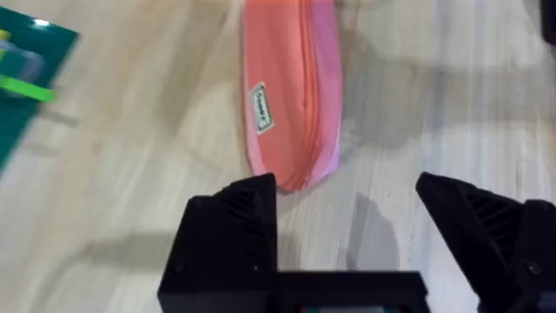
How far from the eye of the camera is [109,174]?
25.6cm

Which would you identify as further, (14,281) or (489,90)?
(489,90)

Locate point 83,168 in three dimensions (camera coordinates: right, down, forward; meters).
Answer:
(-0.154, 0.007, 0.254)

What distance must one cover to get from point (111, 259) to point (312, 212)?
0.16 metres

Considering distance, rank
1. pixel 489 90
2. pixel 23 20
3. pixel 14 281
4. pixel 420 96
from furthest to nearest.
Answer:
pixel 489 90 → pixel 420 96 → pixel 23 20 → pixel 14 281

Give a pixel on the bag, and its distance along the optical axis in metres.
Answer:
(291, 96), 0.219 metres

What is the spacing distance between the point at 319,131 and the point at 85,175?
189 millimetres

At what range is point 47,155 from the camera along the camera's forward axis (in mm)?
251

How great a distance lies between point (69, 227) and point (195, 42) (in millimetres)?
195

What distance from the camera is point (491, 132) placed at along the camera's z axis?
346 millimetres

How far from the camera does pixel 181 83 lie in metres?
0.29

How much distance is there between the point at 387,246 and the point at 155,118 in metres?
0.23

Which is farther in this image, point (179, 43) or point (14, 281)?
point (179, 43)

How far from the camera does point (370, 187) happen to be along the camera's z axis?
0.976 ft

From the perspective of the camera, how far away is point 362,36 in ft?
1.15

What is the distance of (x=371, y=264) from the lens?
0.28 metres

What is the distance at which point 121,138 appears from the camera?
0.872 ft

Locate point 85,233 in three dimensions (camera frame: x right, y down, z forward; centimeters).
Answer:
(-14.5, 5.6, 24.1)
